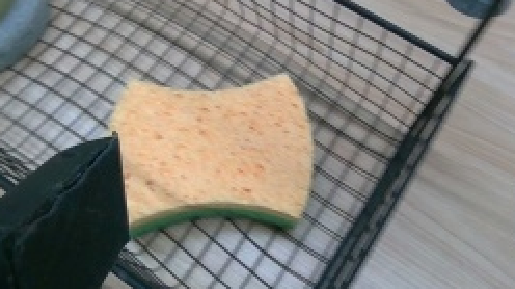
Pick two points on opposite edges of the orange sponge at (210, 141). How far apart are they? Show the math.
True size ≈ 6.1 cm
Edge pixels: (208, 92), (215, 214)
Size in pixels = sqrt((215 - 208)^2 + (214 - 92)^2) = 122 px
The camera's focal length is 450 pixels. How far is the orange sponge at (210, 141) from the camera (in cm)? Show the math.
Depth = focal length * true size / size in pixels = 450 * 6.1 / 122 = 22.5 cm
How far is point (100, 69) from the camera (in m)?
0.267
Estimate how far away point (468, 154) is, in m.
0.252
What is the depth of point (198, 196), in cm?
20.4
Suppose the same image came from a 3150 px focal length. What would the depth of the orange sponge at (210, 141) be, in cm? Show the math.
Depth = focal length * true size / size in pixels = 3150 * 6.1 / 122 = 157.5 cm
